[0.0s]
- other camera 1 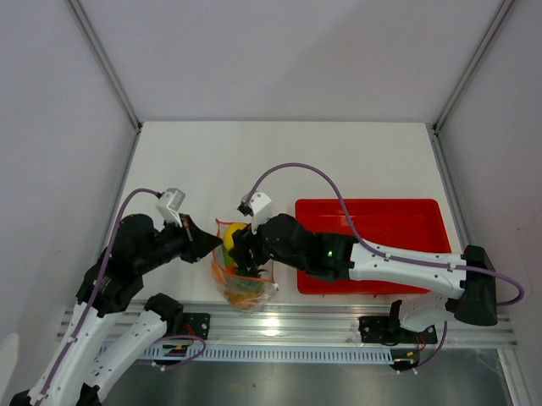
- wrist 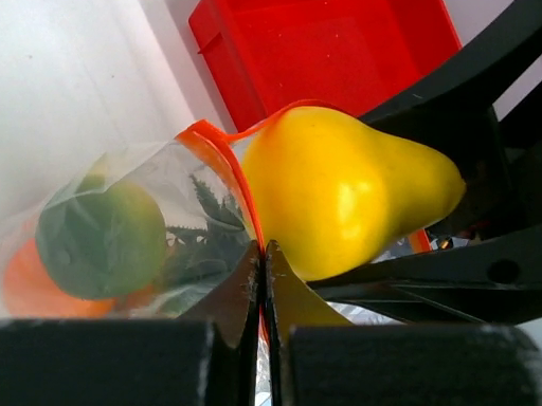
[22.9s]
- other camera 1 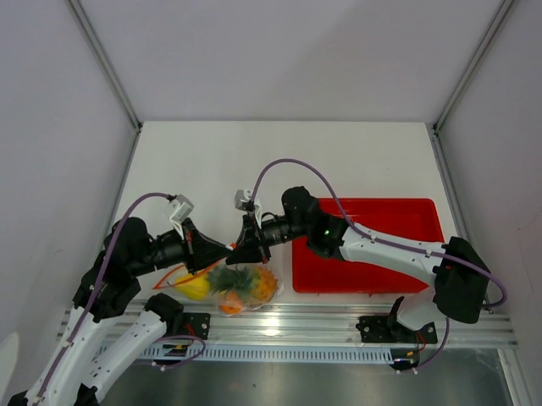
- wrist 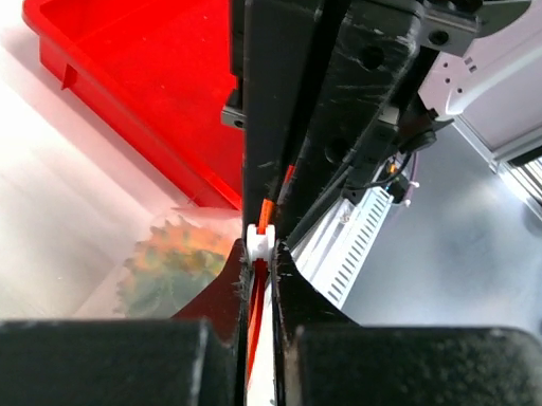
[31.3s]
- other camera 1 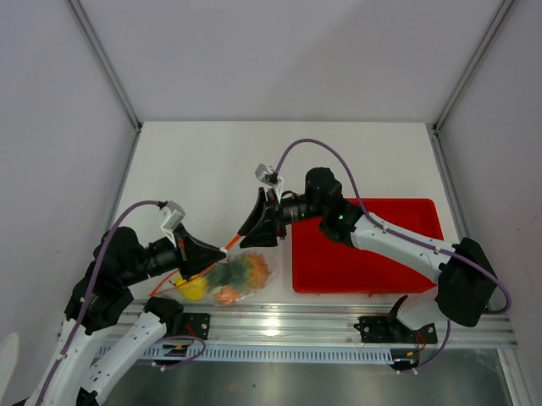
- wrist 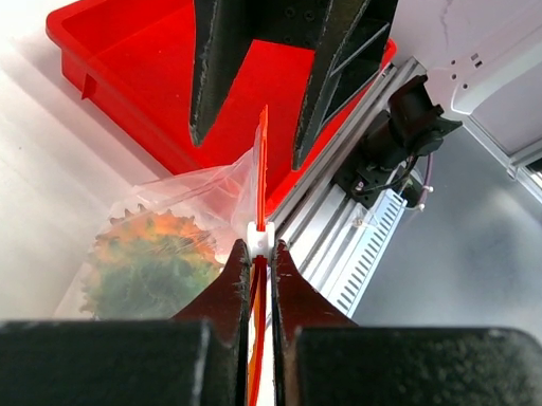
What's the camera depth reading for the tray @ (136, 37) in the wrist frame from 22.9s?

49.5 centimeters.

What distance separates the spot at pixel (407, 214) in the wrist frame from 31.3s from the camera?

62.8 centimeters.

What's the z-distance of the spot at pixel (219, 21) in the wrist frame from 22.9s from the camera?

58.0 centimeters.

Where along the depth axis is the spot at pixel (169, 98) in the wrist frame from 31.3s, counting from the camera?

50.1 centimeters.

